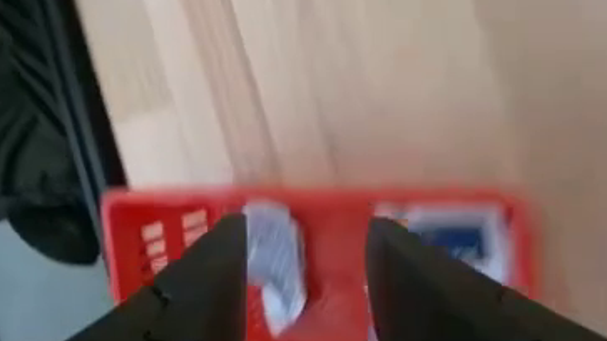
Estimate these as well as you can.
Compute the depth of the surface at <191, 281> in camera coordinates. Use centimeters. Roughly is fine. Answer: It's roughly 7 cm from the lens.
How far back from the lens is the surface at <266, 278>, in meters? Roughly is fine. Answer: The depth is 0.23 m.
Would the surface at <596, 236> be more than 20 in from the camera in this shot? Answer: no
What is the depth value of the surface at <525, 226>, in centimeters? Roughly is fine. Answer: 20 cm from the camera.
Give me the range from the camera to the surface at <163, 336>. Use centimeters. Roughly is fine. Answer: It's 6 cm away.
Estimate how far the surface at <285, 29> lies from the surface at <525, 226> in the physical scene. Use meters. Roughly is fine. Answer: Close to 0.13 m.
